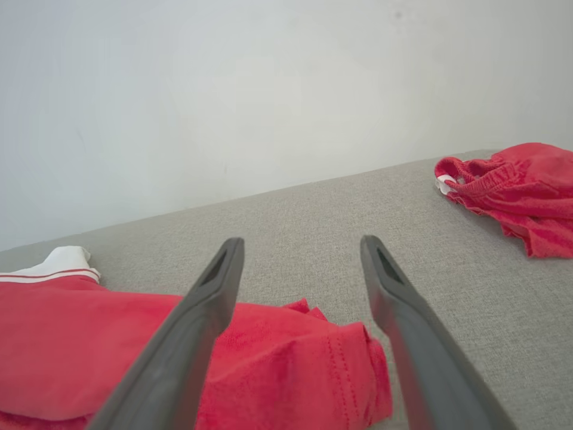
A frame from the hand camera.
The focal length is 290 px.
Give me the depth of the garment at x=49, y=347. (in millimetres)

215mm

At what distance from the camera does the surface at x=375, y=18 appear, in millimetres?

518mm

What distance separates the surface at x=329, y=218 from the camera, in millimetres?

339mm

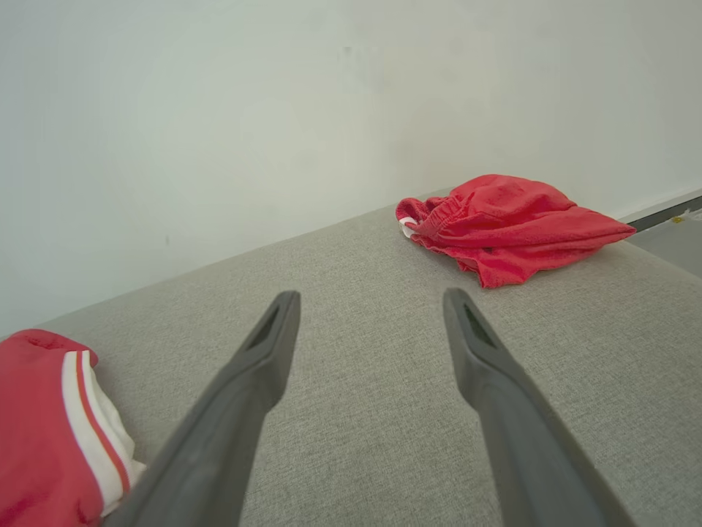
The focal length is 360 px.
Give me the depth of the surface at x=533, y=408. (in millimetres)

67mm

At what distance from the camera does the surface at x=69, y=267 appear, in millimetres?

630mm

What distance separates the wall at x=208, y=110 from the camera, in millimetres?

583mm

